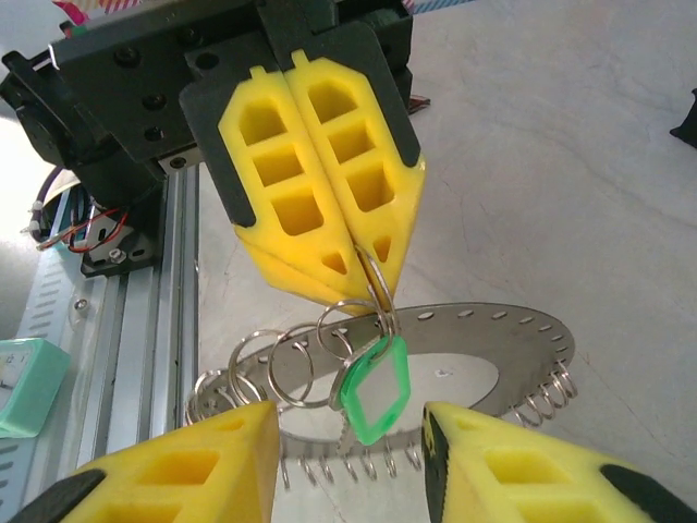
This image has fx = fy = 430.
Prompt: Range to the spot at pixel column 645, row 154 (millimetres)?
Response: Its depth is about 377 millimetres.

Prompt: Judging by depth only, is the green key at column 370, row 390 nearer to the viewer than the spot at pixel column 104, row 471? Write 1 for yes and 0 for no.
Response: 0

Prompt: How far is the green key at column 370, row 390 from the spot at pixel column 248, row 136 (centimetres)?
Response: Straight line: 7.2 centimetres.

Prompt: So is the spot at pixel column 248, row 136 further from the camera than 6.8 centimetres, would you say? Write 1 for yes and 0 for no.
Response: 1

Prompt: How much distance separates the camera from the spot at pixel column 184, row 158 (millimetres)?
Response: Depth: 148 millimetres.

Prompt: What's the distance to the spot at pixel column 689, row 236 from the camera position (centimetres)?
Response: It's roughly 31.8 centimetres from the lens.

